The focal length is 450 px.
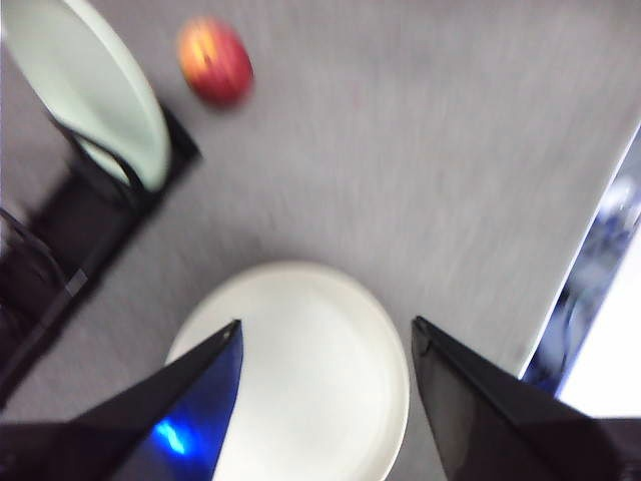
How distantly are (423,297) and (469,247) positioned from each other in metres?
0.06

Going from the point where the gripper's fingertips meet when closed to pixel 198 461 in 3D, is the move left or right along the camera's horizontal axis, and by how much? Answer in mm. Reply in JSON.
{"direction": "left", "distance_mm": 28}

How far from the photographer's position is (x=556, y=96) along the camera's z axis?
0.45 metres

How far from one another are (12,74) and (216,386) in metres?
0.70

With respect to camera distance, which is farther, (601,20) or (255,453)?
(601,20)

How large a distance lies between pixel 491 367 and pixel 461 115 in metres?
0.40

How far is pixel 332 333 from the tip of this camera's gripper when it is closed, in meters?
0.26

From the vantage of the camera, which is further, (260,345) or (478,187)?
(478,187)

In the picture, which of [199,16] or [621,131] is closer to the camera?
[621,131]

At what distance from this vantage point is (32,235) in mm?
473

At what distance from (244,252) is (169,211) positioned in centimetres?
10.1

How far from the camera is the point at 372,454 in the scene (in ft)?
1.13

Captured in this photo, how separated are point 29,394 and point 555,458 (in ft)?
1.60

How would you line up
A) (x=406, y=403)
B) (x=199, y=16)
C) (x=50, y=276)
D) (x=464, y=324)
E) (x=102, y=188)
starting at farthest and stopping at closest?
(x=199, y=16) → (x=102, y=188) → (x=50, y=276) → (x=464, y=324) → (x=406, y=403)

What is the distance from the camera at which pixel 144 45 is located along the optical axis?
582 millimetres

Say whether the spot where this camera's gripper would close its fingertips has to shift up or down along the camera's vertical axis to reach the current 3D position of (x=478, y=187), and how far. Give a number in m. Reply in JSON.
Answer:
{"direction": "up", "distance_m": 0.077}

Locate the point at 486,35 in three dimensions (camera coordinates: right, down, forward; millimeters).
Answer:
(169, -220, 489)

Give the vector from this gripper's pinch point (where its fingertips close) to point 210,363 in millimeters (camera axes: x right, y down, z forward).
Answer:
(-26, 1, -30)

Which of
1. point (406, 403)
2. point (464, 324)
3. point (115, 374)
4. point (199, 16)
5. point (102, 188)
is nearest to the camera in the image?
point (406, 403)

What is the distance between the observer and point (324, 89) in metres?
0.51

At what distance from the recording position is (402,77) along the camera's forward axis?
492 millimetres

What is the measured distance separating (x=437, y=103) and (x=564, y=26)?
6.10 inches

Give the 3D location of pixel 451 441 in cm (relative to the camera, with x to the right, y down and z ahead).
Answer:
(2.8, 4.5, 10.3)

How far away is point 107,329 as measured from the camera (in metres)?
0.44

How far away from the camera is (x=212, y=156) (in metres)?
0.50

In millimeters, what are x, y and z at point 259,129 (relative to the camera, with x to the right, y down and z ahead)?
(-75, -123, 501)

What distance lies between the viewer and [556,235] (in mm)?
395
